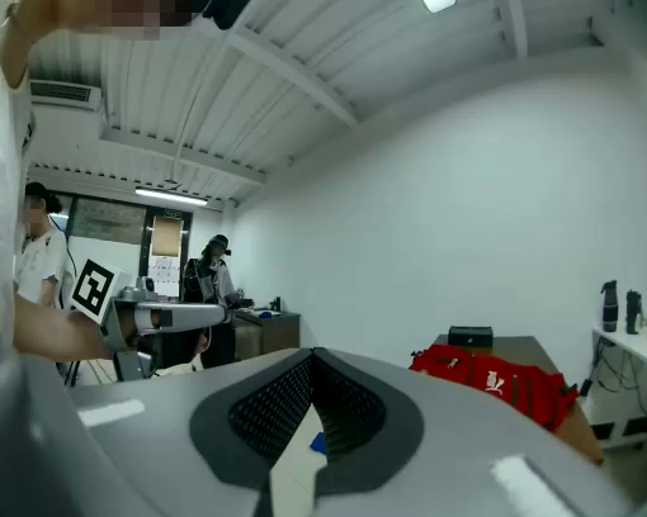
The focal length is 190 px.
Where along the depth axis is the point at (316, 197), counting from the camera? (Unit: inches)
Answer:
80.7 in
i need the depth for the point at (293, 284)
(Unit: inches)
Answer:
86.4 in
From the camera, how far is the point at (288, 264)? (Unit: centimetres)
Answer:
229.1 cm
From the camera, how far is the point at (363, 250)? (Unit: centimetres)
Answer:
158.2 cm
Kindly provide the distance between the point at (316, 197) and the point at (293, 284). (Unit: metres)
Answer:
1.026 m
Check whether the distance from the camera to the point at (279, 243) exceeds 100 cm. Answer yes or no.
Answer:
yes
